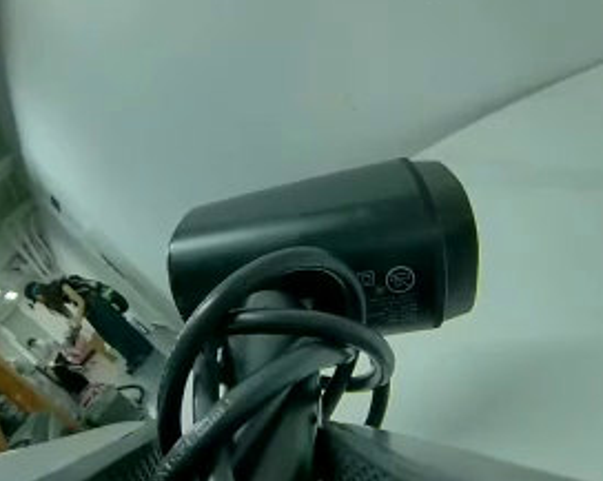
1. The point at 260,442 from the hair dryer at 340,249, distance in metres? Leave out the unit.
0.072
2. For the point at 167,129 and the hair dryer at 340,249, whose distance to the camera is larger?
point at 167,129
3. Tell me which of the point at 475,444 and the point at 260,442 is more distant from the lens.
point at 475,444
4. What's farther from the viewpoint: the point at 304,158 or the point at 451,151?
point at 304,158
